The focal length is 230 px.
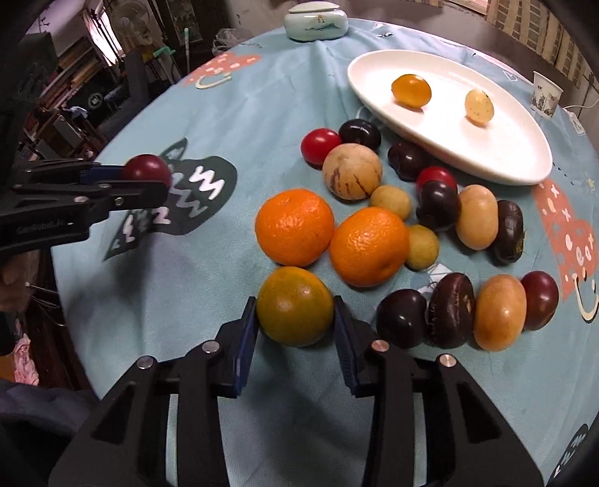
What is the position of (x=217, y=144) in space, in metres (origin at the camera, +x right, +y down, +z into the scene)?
(-0.080, -0.102, 0.208)

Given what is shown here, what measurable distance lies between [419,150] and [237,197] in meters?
0.146

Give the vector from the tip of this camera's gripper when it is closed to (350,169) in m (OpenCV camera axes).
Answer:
(0.033, -0.084, 0.008)

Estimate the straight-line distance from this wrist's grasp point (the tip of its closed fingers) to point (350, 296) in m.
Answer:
0.031

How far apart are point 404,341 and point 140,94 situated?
222.6cm

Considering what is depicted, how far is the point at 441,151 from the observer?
0.130 meters

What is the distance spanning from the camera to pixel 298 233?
0.117 meters

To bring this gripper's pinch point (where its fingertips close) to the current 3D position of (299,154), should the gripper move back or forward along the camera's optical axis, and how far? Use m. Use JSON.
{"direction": "forward", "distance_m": 0.055}

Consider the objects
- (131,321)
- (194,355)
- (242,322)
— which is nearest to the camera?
(194,355)

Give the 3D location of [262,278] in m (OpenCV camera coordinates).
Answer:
(-0.021, 0.021, 0.143)

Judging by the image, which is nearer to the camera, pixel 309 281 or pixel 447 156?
pixel 309 281

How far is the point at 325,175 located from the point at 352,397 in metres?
0.141

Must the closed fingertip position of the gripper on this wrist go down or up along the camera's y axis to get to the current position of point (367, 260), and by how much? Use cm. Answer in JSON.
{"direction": "up", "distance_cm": 2.9}

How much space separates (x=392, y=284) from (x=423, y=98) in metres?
0.186

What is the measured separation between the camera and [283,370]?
11.7 centimetres

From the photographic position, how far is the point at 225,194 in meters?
0.178

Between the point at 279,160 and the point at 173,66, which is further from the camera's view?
the point at 173,66

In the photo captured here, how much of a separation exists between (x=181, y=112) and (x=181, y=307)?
0.891 ft

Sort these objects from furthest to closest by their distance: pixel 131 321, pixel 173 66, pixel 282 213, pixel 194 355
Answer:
pixel 173 66
pixel 131 321
pixel 282 213
pixel 194 355

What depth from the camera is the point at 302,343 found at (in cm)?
10.4

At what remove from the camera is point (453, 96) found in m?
0.195

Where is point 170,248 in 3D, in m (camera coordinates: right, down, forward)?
(-0.100, 0.003, 0.163)

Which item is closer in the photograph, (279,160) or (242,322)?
(242,322)

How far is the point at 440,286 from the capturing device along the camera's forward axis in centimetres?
10.2

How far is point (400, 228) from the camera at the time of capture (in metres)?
0.108

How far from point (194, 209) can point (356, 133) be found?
0.144m

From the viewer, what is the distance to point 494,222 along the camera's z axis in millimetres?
101
